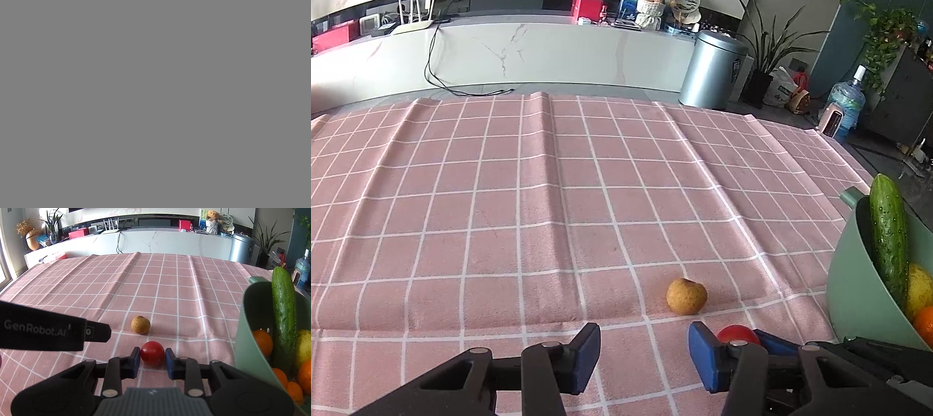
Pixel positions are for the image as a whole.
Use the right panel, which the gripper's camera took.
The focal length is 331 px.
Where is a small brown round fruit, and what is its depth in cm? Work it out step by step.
Location: (687, 295)
Edges: (666, 291), (704, 305)
Span in the image = sqrt((704 - 666)^2 + (305 - 291)^2) = 40 px
True span: about 2.7 cm
Distance from the camera = focal length * true span / span in the image = 331 * 2.7 / 40 = 22.3 cm
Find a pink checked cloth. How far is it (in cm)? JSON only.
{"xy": [509, 203], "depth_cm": 25.3}
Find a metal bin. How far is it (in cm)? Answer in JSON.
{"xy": [711, 67], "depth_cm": 135.5}
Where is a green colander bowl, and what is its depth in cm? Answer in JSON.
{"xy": [859, 283], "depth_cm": 19.2}
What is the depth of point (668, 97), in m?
1.57
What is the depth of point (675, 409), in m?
0.17
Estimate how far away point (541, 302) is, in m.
0.20
